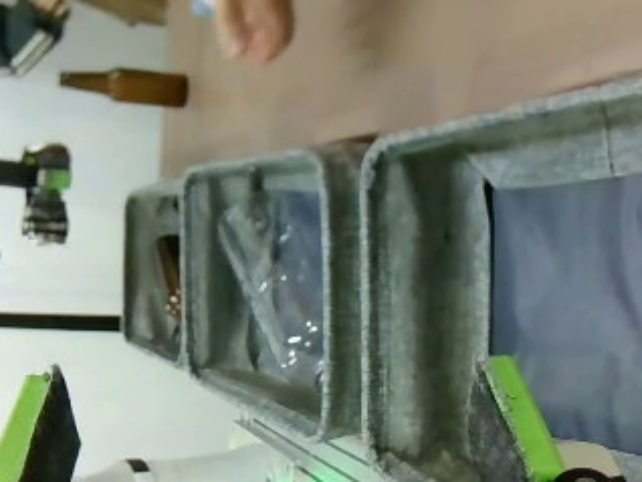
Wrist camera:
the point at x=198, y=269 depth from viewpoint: 749 millimeters.
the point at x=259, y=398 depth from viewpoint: 655 millimeters.
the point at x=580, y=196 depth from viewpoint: 418 millimeters.
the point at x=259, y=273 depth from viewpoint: 763 millimeters.
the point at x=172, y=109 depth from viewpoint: 1143 millimeters.
